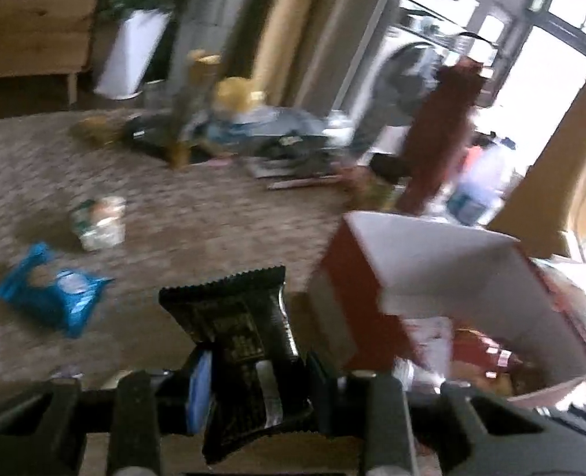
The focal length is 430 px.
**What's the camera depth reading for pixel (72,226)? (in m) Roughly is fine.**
Roughly 0.4 m from the viewpoint.

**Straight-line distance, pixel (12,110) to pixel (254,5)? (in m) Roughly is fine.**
Somewhere around 1.0 m.

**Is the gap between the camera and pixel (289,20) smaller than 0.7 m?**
No.

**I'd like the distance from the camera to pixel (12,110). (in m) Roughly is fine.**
It's roughly 1.3 m from the lens.

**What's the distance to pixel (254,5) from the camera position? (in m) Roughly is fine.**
1.5 m.

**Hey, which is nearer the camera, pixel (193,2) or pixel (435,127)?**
Pixel (435,127), I think.

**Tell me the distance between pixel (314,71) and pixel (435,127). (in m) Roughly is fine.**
Somewhere around 1.2 m.

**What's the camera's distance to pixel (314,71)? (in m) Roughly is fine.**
Somewhere near 1.7 m.

